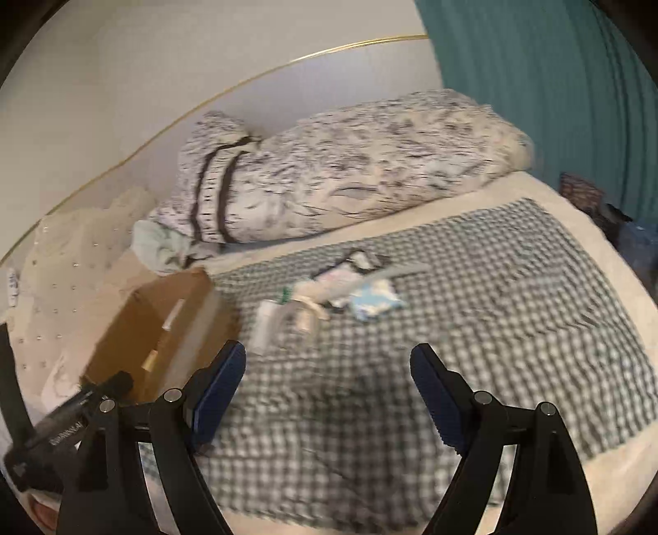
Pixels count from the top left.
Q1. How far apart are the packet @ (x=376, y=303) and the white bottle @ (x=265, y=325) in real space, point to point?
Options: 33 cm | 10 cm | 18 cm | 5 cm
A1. 18 cm

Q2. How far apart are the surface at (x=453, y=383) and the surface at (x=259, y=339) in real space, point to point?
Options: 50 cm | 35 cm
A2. 35 cm

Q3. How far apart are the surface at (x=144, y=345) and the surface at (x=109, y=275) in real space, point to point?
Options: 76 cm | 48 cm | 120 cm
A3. 48 cm

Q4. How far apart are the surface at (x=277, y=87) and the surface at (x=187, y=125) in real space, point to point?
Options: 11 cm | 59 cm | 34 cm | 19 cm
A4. 59 cm

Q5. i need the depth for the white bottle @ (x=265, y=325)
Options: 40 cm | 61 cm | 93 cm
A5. 40 cm

